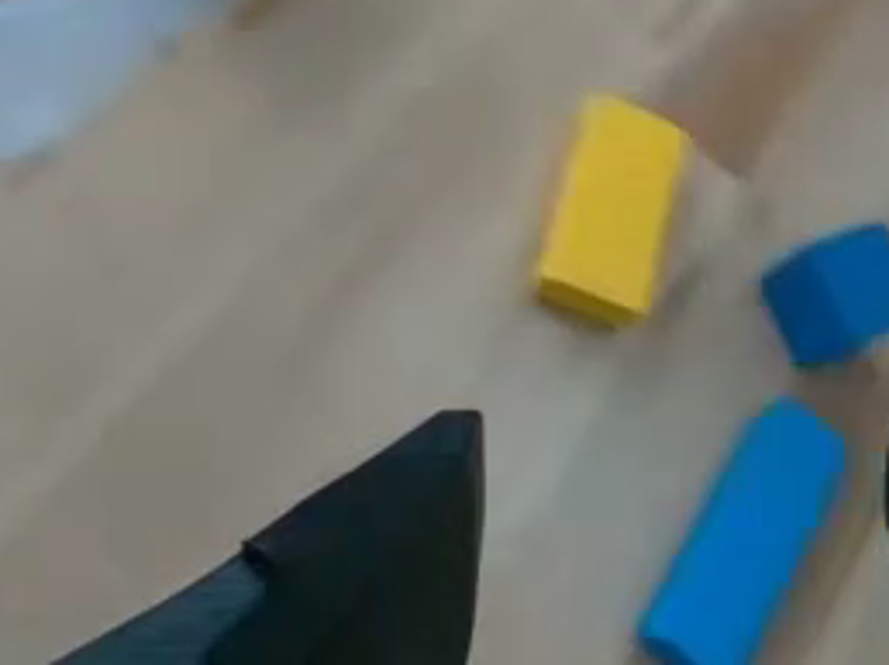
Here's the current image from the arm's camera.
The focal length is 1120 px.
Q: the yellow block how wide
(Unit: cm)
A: around 3.4 cm
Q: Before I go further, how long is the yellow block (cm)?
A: around 6.5 cm
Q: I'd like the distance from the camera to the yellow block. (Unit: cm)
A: around 30.6 cm
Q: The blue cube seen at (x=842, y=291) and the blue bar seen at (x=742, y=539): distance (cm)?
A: around 7.3 cm
